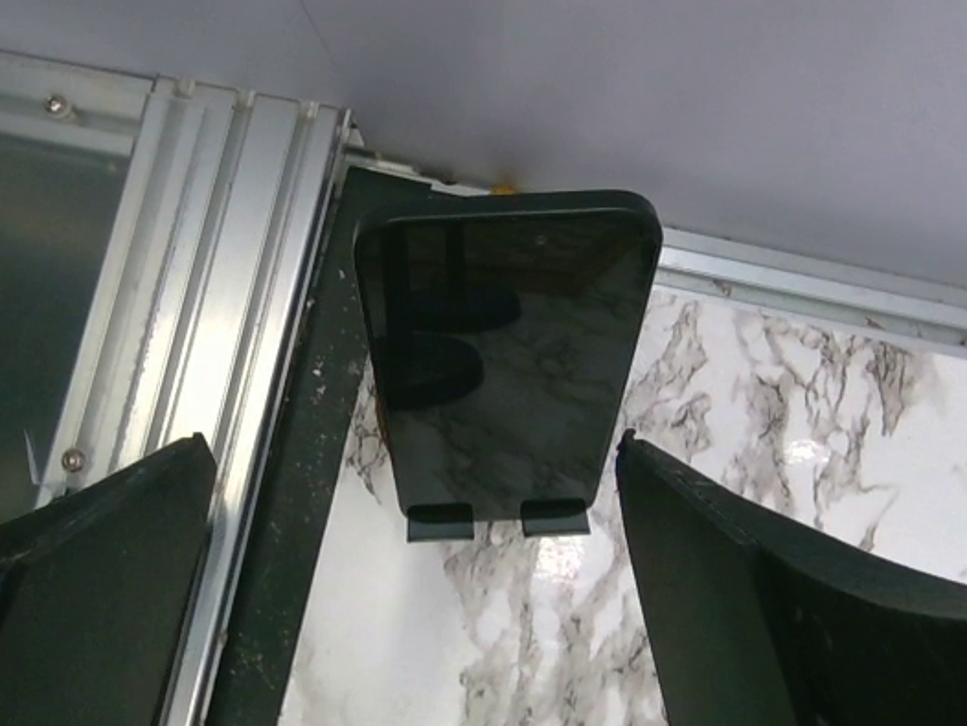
Q: Suppose the aluminium rail located at (201, 287) and the phone located at (502, 363) trade spots. Would the aluminium rail located at (201, 287) then be the one farther right in the image?
A: Yes
Q: Should someone who says the aluminium rail located at (201, 287) appears left of the gripper in the wrist camera view be corrected?
A: No
Q: Would the aluminium rail located at (201, 287) need a longer hook than the phone located at (502, 363) to pull it in to the camera?
A: Yes
